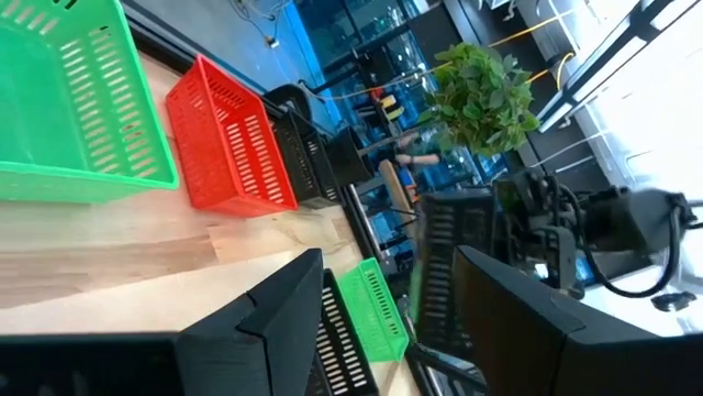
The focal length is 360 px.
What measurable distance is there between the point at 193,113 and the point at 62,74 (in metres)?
0.101

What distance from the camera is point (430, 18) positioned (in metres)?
3.968

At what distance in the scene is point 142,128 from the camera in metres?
0.238

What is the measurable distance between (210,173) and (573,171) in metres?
4.326

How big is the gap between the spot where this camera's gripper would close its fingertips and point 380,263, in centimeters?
70.3

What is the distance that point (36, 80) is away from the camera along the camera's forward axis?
23.3cm

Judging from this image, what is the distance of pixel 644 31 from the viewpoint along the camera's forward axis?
2341mm

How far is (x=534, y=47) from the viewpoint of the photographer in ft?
12.315

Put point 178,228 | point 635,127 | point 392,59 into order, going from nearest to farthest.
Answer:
point 178,228, point 635,127, point 392,59

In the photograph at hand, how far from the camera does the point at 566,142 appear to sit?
3.844 meters

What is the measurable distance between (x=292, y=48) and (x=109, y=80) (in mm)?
4280

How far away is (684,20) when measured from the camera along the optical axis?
2445 millimetres

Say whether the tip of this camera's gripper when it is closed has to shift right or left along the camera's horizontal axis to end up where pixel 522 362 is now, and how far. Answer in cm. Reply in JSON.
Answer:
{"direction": "right", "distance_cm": 2.2}

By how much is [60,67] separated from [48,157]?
78 mm

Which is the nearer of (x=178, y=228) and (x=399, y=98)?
(x=178, y=228)

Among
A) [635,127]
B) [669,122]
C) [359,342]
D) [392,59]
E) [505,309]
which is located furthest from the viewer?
[392,59]

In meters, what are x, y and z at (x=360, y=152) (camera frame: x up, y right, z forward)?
(0.099, 0.012, 0.717)

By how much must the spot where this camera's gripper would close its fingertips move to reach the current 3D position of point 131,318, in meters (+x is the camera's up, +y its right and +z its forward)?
(-0.056, -0.154, 0.117)

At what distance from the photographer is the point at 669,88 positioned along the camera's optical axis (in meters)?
2.753

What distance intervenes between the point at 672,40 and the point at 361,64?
2.772 metres

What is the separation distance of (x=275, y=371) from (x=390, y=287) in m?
0.717

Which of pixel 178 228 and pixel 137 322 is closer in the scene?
pixel 137 322

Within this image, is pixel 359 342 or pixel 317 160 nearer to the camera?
pixel 359 342

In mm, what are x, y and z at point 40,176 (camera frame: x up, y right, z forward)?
(11, -140, 156)

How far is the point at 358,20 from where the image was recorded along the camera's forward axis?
13.515ft

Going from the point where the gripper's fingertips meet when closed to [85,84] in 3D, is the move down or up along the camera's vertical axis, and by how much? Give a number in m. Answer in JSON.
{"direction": "up", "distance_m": 0.102}

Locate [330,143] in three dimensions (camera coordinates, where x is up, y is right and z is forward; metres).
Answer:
(0.118, -0.050, 0.724)
